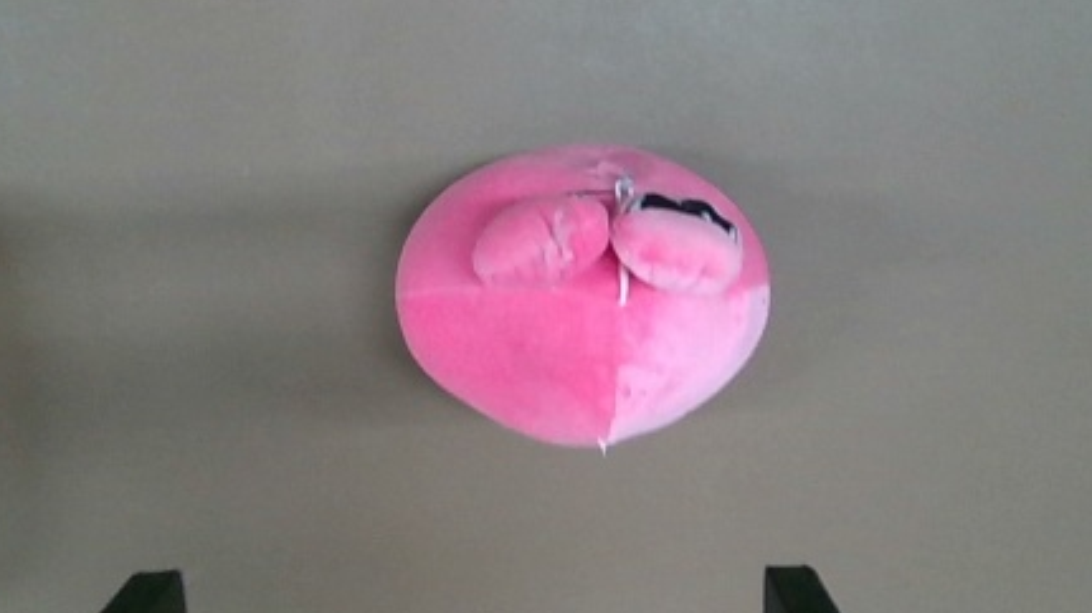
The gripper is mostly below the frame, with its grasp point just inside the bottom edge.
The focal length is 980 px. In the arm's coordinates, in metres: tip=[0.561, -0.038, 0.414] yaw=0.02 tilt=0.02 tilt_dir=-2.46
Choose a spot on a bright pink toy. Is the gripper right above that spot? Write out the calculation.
Bright pink toy: pixel (581, 295)
Spot straight below the gripper: (522, 285)
Offset right in the image ≈ 0.026 m
Offset up in the image ≈ -0.004 m
Image right, in the arm's axes = (cos(yaw), sin(yaw)) = (cos(0.02), sin(0.02)) = (1.000, 0.020)
Image up, in the arm's axes = (-sin(yaw), cos(yaw)) = (-0.020, 1.000)
Move = offset right × image right + offset up × image up = 0.026 × (1.000, 0.020) + (-0.004) × (-0.020, 1.000) = (0.026, -0.003) m
Goal = tip + move = (0.561, -0.038) + (0.026, -0.003) = (0.587, -0.041) m
Distance to move = √(0.026² + (-0.003)²) = 0.026 m
Lined up (within 0.02 m)? 0.026 ≥ 0.02, so no
